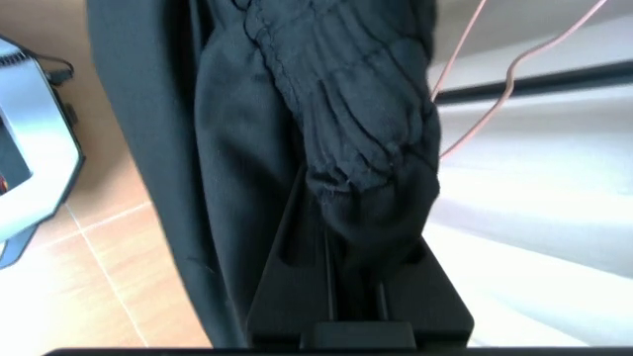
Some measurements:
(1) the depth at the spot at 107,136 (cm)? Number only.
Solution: 94.6
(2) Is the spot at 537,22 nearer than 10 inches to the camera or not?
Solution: No
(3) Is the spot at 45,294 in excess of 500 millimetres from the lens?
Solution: Yes
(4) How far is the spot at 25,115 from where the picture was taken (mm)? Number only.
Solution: 670
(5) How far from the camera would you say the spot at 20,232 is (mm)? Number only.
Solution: 691
